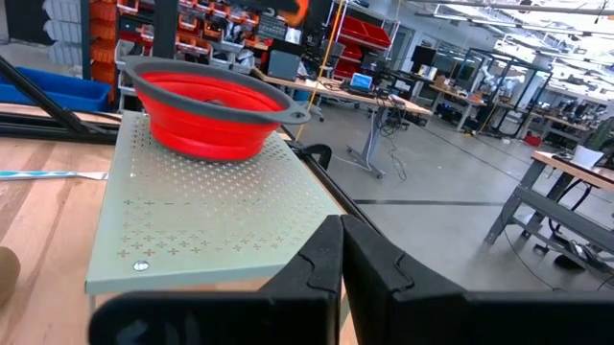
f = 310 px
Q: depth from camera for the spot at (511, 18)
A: Approximately 5220 mm
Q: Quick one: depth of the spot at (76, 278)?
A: Approximately 350 mm
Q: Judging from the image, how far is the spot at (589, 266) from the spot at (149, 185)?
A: Approximately 3345 mm
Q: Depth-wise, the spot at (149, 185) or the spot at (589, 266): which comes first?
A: The spot at (149, 185)
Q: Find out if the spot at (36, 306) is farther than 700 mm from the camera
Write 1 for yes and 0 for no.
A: 0
